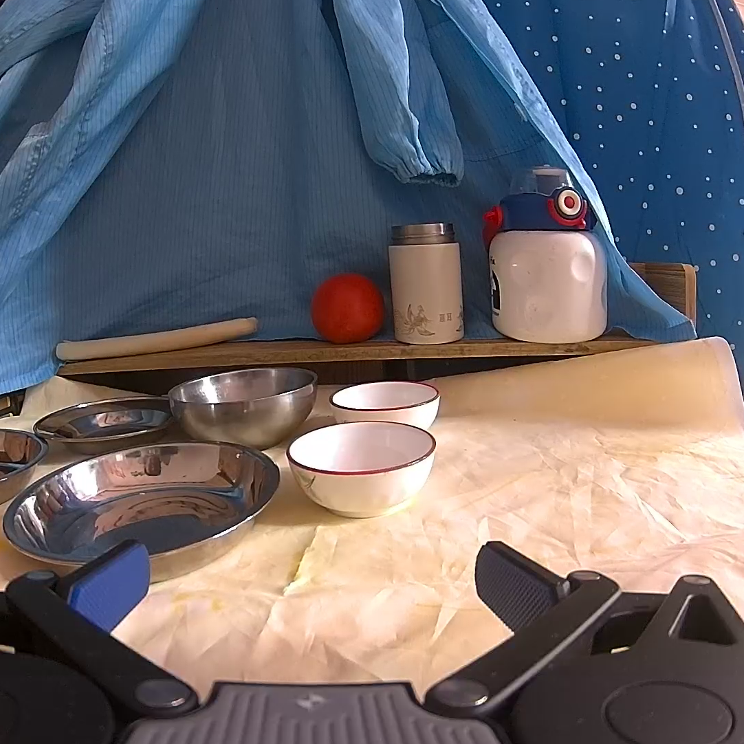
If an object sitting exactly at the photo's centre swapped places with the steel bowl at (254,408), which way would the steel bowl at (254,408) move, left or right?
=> right
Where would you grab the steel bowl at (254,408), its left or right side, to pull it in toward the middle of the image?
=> right
